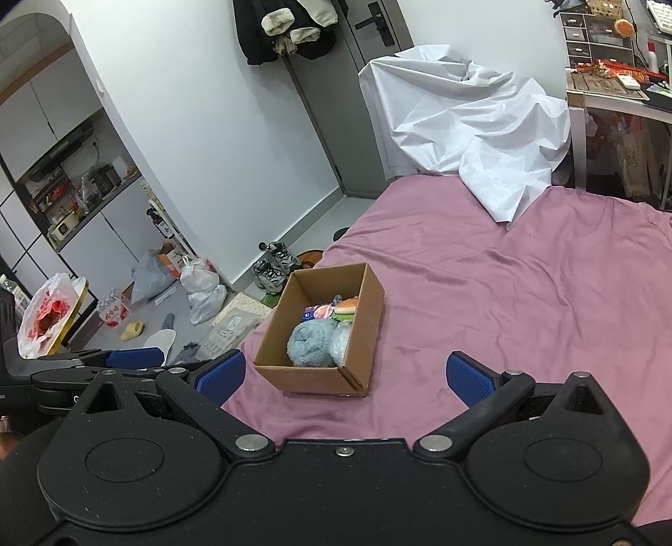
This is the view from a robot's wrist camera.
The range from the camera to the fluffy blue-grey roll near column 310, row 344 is 47.0 centimetres.
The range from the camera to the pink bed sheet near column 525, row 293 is 44.4 centimetres.
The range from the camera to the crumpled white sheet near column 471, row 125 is 79.9 centimetres.
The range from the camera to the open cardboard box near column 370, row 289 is 49.7 centimetres.
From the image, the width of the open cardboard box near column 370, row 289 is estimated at 18.2 centimetres.
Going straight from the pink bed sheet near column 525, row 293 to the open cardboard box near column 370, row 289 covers 25.6 centimetres.
